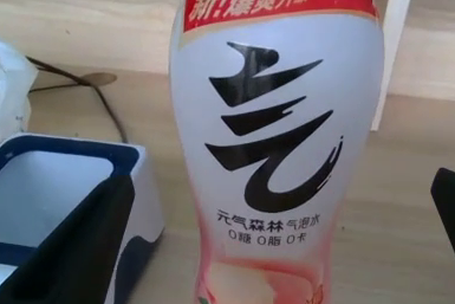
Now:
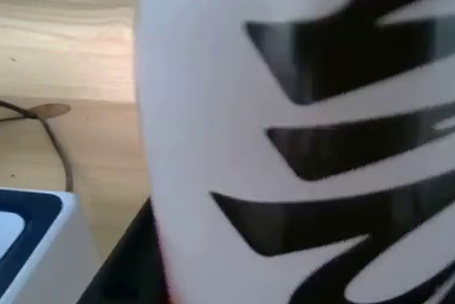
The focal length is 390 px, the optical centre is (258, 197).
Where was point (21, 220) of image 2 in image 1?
[111, 163]
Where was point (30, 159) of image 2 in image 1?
[88, 120]
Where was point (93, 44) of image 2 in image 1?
[138, 20]
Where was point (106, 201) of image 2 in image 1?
[154, 157]
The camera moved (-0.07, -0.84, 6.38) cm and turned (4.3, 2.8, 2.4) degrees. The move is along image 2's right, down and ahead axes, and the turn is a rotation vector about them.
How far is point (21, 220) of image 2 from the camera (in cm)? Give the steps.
Match in image 1: (111, 163)
Lens distortion: small
With the camera's turn undone = (111, 163) rotated by (-4.3, -2.8, -2.4) degrees = (89, 199)
Shift in x = 89 - 21 = 68 px
Pixels from centre = 89 - 258 = -169 px
Depth = (focal length * move right - pixels from centre * move ahead) / shift = (390 * (-0.07) - (-169) * 6.38) / 68 = (-27.3 - (-1078.22)) / 68 = 1050.92 / 68 = 15.5 cm
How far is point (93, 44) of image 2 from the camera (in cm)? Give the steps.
Match in image 1: (138, 20)
Lens distortion: small
With the camera's turn undone = (138, 20) rotated by (-4.3, -2.8, -2.4) degrees = (114, 57)
Shift in x = 114 - 93 = 21 px
Pixels from centre = 114 - 258 = -144 px
Depth = (focal length * move right - pixels from centre * move ahead) / shift = (390 * (-0.07) - (-144) * 6.38) / 21 = (-27.3 - (-918.72)) / 21 = 891.42 / 21 = 42.4 cm
